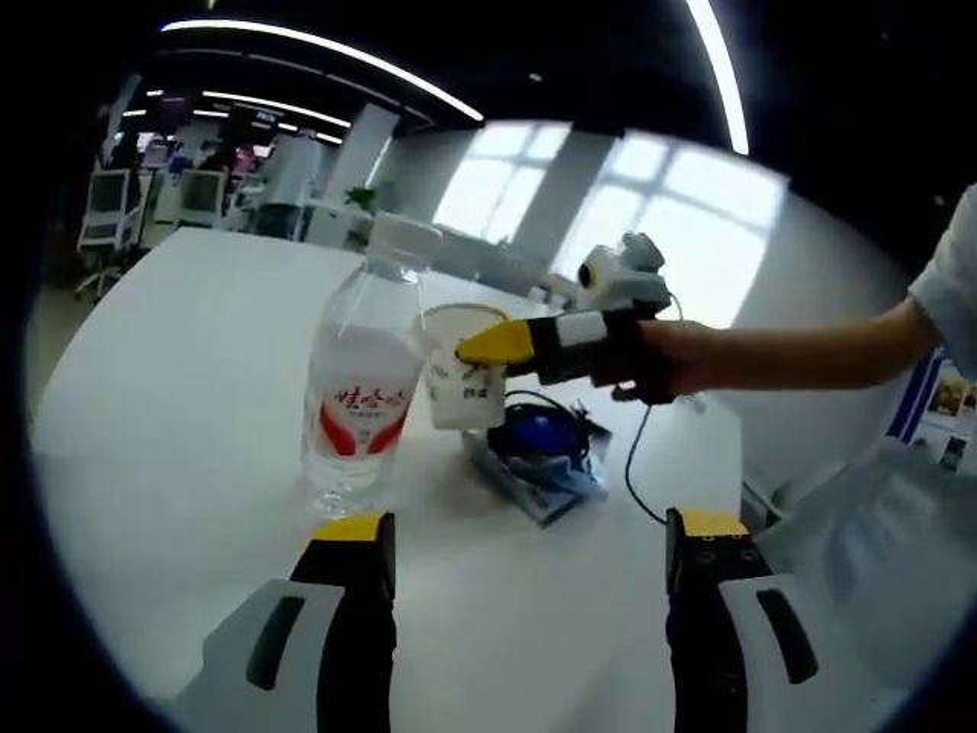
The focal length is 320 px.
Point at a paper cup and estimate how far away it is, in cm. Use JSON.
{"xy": [466, 393], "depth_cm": 20.8}
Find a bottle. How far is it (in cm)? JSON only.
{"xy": [364, 359], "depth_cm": 12.6}
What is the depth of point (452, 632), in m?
0.135
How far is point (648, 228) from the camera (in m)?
2.487
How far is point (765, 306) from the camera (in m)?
1.930
